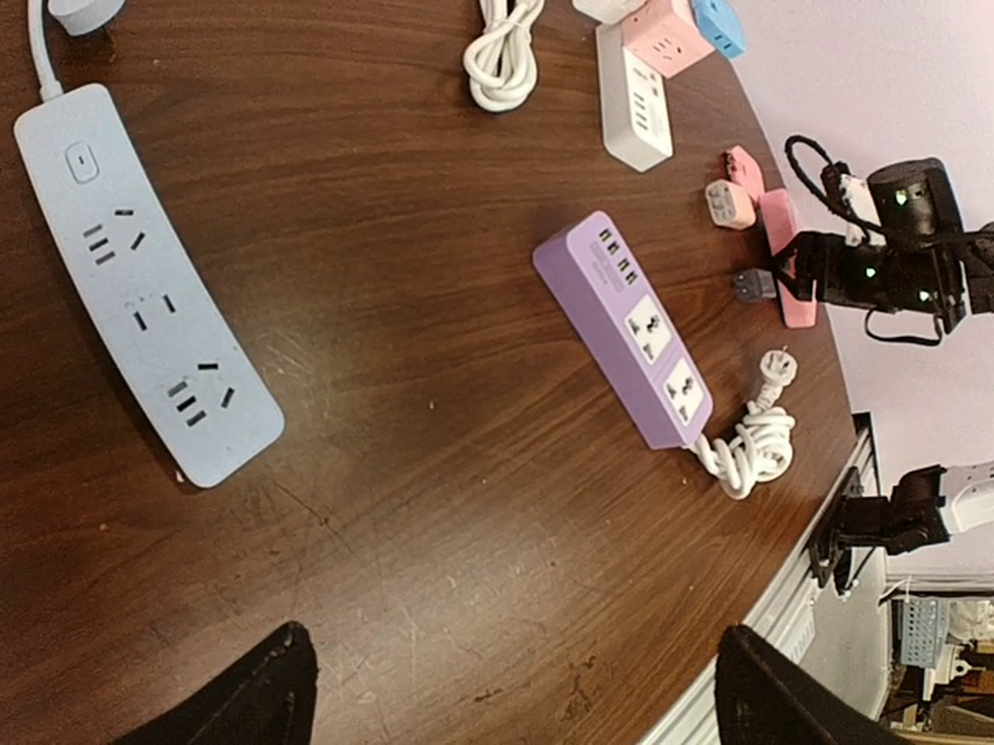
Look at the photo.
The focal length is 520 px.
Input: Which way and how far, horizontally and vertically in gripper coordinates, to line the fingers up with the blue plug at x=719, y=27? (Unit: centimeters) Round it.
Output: 16cm right and 21cm up
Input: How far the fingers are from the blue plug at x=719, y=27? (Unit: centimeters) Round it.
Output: around 44cm
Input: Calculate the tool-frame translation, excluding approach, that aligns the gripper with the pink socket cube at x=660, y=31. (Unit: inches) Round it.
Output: 5in right and 8in up
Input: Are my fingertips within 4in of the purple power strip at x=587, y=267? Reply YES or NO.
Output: NO
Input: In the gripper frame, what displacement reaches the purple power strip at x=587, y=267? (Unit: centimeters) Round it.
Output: 4cm right, 3cm up and 23cm forward
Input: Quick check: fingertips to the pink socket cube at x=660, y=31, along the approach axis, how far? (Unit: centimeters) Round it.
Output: around 37cm
